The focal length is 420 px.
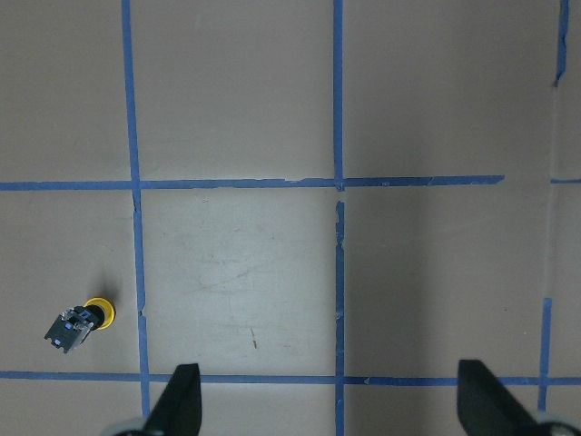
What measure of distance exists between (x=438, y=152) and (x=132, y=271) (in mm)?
388

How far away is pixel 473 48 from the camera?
18.25 inches

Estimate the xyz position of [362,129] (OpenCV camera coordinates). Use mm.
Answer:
(79, -103, 479)

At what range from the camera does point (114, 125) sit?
0.49 metres

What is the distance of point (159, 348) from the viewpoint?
0.52 metres

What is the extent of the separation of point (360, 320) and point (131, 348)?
285 millimetres

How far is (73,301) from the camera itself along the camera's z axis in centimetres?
52.0

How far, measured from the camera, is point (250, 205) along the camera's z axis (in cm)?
49.6

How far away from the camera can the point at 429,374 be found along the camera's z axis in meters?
0.51

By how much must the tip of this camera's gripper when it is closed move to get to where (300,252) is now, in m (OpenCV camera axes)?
(-0.004, -0.018, 0.338)

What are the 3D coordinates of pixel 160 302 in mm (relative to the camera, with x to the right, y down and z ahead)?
(-162, 100, 514)

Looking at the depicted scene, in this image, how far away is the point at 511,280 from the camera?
0.49 m

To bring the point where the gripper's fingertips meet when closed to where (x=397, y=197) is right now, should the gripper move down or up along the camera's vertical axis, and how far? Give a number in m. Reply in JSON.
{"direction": "up", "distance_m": 0.083}

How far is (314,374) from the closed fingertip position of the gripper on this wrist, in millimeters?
377

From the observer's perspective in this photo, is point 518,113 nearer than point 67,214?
Yes

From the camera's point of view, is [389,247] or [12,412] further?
[12,412]

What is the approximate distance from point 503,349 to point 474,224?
6.04 inches

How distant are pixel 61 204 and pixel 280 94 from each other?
0.968ft

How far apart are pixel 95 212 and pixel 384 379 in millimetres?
402

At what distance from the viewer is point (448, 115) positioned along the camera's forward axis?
473mm

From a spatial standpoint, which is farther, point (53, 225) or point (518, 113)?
point (53, 225)

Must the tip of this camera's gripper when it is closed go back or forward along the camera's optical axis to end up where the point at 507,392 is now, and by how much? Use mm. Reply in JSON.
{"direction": "back", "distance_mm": 38}

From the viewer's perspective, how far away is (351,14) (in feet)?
1.53

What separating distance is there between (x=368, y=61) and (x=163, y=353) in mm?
424

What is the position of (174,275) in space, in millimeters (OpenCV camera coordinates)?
(-143, 68, 510)
